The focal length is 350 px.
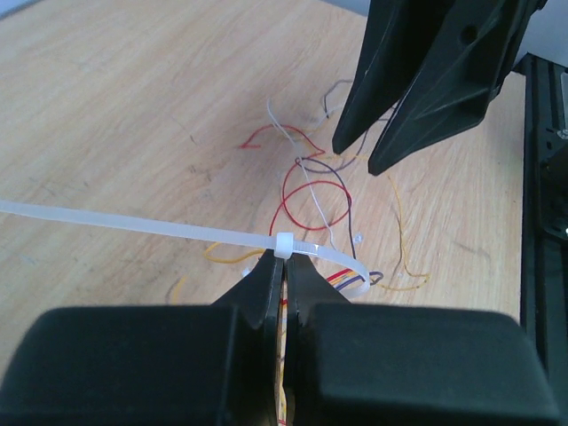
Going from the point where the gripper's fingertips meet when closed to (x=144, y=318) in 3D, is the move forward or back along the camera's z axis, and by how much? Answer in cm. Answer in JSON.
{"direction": "back", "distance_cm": 11.6}

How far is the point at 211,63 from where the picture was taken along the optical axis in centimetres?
46.7

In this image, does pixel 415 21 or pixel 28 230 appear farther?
pixel 28 230

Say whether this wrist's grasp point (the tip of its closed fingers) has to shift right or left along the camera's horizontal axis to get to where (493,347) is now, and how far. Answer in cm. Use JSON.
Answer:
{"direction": "right", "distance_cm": 2.5}

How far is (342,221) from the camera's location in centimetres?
35.6

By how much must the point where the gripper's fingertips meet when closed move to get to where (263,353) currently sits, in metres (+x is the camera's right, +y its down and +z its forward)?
(0.003, 0.002, -0.100)

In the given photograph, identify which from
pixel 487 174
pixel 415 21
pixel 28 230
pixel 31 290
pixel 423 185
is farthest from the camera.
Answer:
pixel 487 174

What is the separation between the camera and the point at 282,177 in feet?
1.234

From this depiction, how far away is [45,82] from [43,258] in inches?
9.26

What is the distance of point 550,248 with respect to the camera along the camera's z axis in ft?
1.227

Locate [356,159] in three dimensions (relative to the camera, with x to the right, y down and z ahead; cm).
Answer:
(8.4, -6.4, 40.8)

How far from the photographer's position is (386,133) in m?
0.192

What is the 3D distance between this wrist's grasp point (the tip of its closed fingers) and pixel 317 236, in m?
0.195

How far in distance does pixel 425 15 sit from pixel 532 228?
306 millimetres

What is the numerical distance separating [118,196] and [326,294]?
300 mm

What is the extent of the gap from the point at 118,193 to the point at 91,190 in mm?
25

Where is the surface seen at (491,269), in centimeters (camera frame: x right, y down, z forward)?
(21.0, 5.6, 35.0)

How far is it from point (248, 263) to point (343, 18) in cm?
48.6

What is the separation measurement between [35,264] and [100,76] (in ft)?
0.823

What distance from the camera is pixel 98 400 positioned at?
0.095ft

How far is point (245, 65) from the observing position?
18.74 inches

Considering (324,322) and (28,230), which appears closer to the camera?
(324,322)

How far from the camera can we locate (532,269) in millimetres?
358

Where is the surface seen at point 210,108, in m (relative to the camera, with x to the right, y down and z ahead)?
(-0.089, -0.127, 0.418)

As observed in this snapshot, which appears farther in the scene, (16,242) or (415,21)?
(16,242)

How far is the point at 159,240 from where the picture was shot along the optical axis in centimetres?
31.4

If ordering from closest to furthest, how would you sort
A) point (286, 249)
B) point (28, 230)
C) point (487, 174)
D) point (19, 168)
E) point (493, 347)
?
point (493, 347), point (286, 249), point (28, 230), point (19, 168), point (487, 174)
